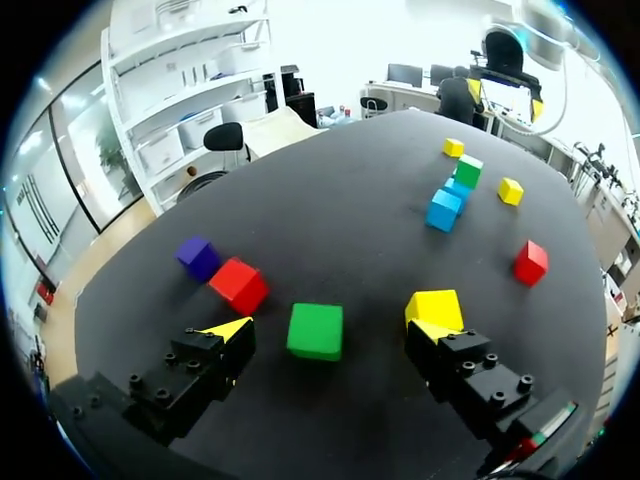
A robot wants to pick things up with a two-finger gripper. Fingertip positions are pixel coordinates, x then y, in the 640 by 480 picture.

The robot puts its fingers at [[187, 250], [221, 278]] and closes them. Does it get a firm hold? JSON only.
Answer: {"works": true}

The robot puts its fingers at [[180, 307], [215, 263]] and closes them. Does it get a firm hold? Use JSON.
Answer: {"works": false, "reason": "finger_hits_object"}

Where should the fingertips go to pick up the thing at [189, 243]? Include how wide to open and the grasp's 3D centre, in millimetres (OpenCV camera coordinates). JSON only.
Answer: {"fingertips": [[184, 284], [218, 244]], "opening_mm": 57, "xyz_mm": [-130, 19, 185]}

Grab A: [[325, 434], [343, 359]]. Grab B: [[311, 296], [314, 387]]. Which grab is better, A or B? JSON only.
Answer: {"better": "B", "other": "finger_hits_object"}

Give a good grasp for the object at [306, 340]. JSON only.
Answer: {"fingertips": [[281, 335], [359, 340]]}

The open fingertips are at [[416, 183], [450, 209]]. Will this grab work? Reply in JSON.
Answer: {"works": false, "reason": "finger_hits_object"}

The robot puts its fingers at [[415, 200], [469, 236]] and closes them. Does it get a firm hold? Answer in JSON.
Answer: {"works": true}

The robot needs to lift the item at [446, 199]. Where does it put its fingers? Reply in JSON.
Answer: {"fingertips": [[422, 207], [461, 227]]}

